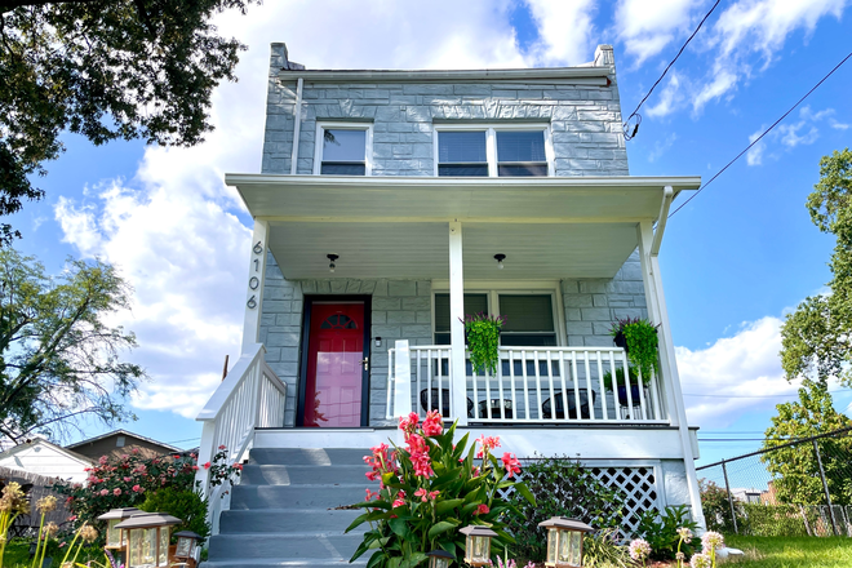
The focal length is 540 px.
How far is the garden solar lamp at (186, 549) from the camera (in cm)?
255.7
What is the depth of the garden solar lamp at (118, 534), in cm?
238.1
